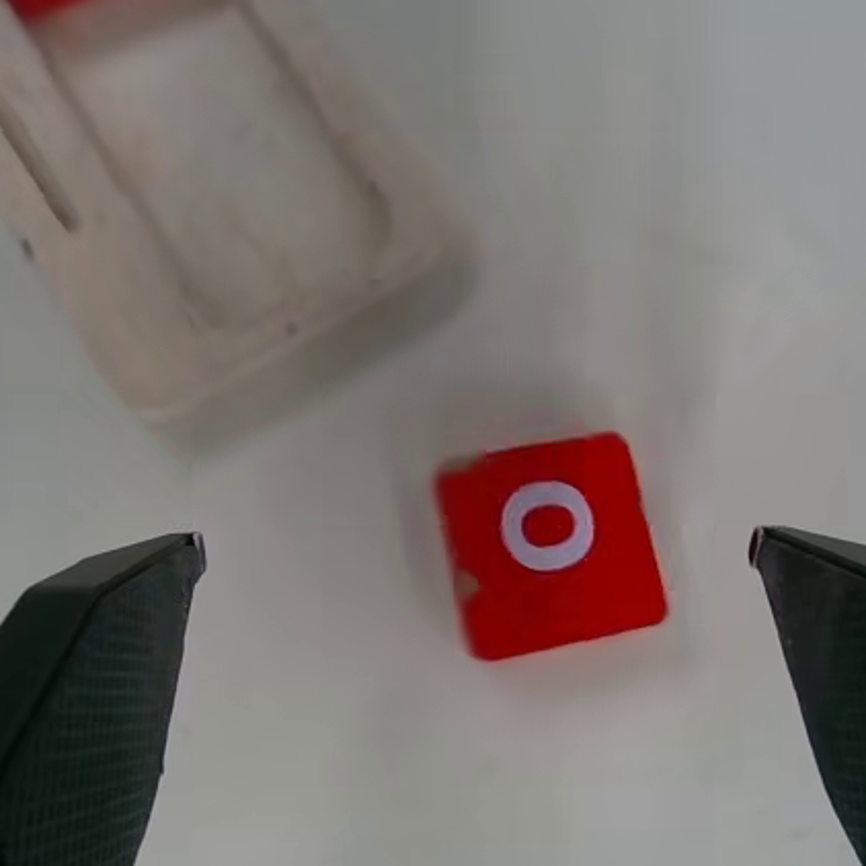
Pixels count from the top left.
Suppose the left side of the image were blacked out. Would the wooden tray at column 214, row 200 be hidden?
A. yes
B. no
-> A
If a crop mistakenly cut the wooden tray at column 214, row 200 out of the photo, which half was kept, left or right?
A. left
B. right
-> B
